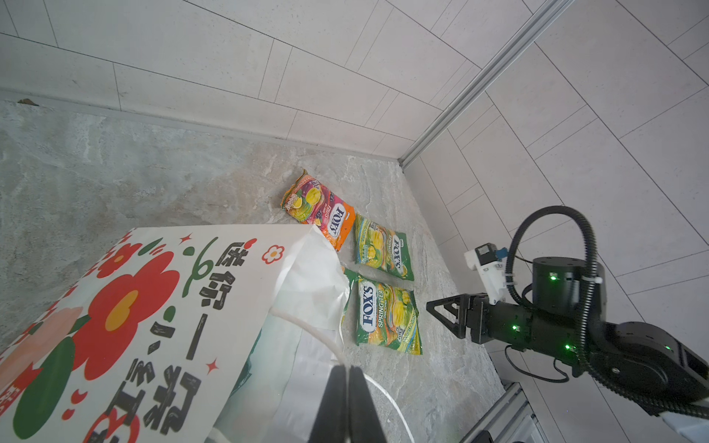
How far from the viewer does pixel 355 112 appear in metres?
0.677

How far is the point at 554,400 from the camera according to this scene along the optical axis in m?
0.641

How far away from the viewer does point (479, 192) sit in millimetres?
757

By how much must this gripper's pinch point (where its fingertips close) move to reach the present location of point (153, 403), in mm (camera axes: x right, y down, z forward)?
(-105, 37, 44)

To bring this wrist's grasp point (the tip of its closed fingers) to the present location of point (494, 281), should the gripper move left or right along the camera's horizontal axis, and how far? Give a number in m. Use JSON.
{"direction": "right", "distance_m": 0.253}

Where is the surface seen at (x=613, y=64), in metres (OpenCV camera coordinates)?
(0.578, -0.344, 0.528)

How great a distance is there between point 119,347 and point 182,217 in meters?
0.294

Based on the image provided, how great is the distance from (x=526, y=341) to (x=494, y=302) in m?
0.064

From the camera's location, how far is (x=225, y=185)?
0.484 meters

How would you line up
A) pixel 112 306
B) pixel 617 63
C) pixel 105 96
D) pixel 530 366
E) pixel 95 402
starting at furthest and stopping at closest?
pixel 530 366 → pixel 617 63 → pixel 105 96 → pixel 112 306 → pixel 95 402

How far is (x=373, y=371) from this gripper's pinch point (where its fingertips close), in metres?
0.438

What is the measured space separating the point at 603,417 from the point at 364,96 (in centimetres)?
91.7

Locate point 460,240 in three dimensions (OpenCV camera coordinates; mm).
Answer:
(387, 16, 811)

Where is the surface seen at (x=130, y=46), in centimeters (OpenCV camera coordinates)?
(-33.9, -28.5, 39.5)

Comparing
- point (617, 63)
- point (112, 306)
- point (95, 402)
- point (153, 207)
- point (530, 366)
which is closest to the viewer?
point (95, 402)

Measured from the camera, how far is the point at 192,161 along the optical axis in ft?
1.540

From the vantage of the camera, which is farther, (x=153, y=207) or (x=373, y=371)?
(x=373, y=371)

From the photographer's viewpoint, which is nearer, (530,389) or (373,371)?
(373,371)

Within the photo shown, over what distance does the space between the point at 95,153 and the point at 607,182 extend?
3.248ft

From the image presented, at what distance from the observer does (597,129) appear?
551 millimetres

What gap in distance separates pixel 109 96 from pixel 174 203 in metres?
0.224

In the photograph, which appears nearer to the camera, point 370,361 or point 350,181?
point 370,361

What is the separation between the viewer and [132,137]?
0.430 metres

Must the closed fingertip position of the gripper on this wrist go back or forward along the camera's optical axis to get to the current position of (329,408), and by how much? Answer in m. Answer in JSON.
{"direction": "back", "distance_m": 0.027}

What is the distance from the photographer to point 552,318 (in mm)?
331

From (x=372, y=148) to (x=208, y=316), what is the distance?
30.07 inches

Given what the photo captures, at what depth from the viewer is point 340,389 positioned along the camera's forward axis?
74mm
